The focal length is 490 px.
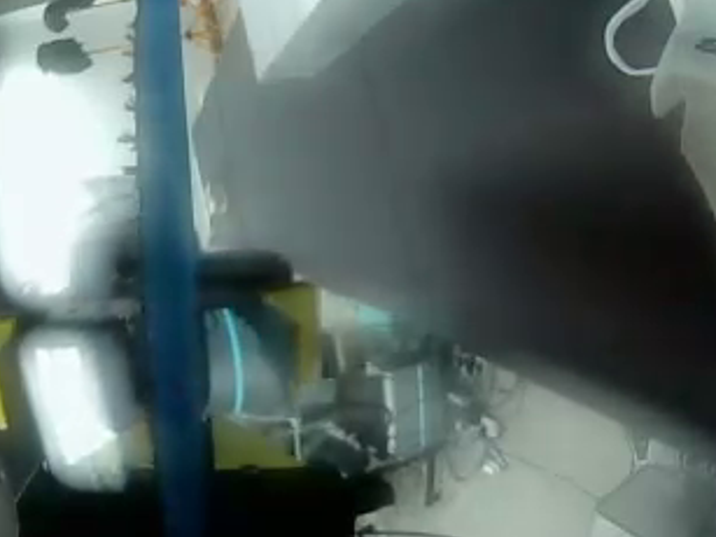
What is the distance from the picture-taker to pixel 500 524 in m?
1.82

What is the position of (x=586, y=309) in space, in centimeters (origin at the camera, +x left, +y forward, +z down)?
(-18.9, 36.8, 3.4)

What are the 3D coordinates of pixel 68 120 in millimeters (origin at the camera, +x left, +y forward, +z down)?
(2579, 3783, -1375)

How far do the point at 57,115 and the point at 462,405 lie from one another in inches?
162.06

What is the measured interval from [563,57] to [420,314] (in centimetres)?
38.9

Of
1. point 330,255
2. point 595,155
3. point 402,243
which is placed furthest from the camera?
point 330,255

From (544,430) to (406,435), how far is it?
26.30 inches

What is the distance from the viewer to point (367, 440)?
2081 mm

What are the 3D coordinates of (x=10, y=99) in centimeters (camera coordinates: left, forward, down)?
(313.9, 354.2, -160.5)

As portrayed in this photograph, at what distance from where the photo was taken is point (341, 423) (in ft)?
6.91

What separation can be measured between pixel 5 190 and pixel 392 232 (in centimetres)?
442.9

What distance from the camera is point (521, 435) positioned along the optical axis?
1.66m

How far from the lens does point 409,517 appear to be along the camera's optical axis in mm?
2670

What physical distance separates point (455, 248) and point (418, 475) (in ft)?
7.30

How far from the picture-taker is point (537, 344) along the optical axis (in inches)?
17.15

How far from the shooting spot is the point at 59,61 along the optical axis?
3.63 meters

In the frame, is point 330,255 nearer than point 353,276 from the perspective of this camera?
No

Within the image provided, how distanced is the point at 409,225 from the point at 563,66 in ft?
1.06

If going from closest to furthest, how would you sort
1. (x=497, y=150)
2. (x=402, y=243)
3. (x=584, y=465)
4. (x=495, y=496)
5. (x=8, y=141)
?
(x=497, y=150)
(x=402, y=243)
(x=584, y=465)
(x=495, y=496)
(x=8, y=141)

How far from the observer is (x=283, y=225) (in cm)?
120.1

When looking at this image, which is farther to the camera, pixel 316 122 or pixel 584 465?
pixel 584 465

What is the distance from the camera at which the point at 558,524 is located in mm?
1469
